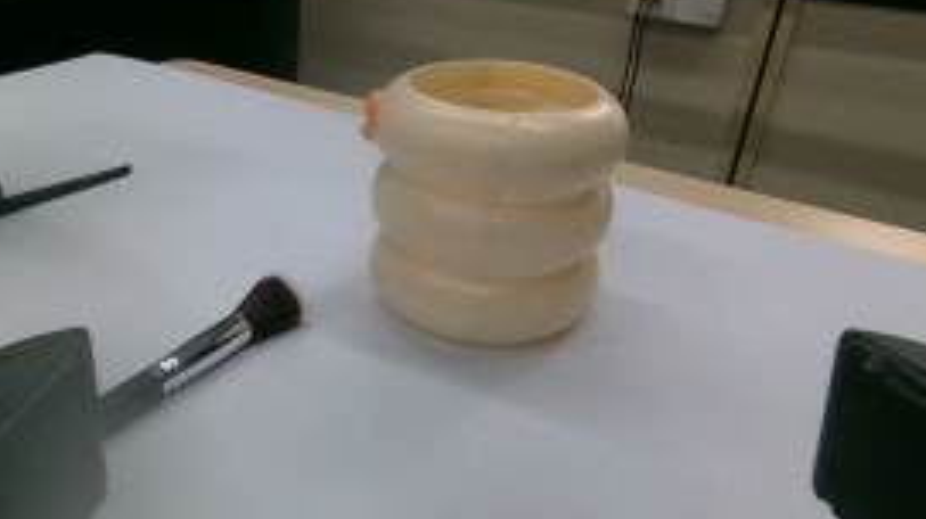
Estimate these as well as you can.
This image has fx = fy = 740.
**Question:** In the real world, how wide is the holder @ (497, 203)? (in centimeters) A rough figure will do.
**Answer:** 10

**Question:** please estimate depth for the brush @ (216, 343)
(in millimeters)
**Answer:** 293

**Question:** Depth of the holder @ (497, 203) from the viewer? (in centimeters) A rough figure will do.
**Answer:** 28

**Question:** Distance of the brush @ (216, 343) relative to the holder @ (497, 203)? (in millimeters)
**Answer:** 122

